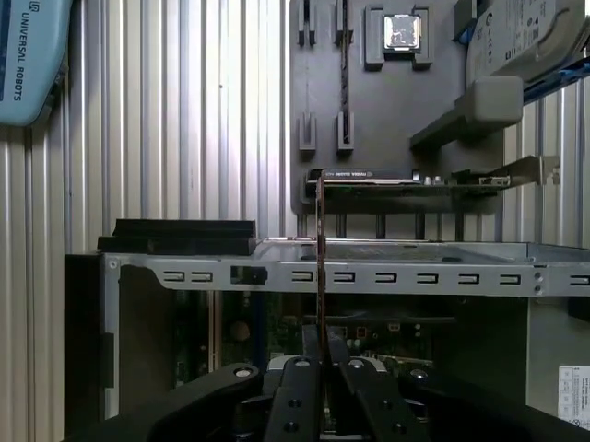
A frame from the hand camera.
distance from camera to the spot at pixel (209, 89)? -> 0.36 m.
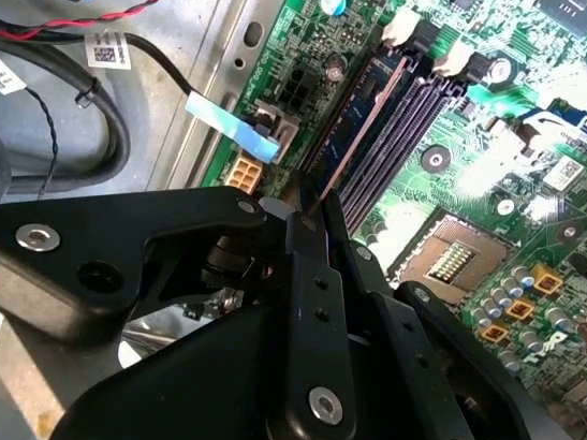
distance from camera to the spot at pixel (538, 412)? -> 0.09 m.
